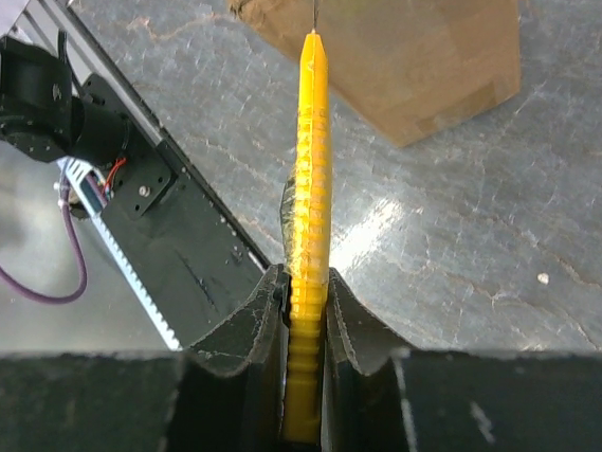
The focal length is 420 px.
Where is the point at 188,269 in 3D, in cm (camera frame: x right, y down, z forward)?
(-11.0, 4.2, 40.9)

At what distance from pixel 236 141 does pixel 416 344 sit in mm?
248

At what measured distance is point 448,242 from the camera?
1.021 feet

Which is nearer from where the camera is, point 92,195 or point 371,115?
point 371,115

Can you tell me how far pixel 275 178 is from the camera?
0.38 meters

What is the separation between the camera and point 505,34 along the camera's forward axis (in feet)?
0.71

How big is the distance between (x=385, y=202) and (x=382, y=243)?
0.111 feet

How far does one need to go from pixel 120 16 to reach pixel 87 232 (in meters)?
0.27

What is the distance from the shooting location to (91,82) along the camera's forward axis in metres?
0.50

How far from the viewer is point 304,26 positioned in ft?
0.54

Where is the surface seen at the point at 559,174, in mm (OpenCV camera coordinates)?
(182, -37, 285)

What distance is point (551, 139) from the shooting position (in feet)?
0.95

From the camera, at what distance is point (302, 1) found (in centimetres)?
15.1

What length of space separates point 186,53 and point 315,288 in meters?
0.42

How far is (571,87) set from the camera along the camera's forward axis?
287 mm

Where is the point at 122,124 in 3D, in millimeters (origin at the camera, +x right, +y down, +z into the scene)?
(-193, -110, 447)

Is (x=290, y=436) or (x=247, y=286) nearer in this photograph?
(x=290, y=436)

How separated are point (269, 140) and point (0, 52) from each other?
8.90 inches

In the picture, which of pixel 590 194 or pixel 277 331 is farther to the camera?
pixel 590 194

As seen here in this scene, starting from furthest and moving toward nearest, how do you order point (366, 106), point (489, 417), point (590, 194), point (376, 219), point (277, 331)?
1. point (376, 219)
2. point (590, 194)
3. point (366, 106)
4. point (277, 331)
5. point (489, 417)

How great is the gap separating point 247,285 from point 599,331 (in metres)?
0.27

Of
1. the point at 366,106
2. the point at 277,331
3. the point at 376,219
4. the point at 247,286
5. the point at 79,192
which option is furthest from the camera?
the point at 79,192

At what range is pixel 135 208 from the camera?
0.44 metres
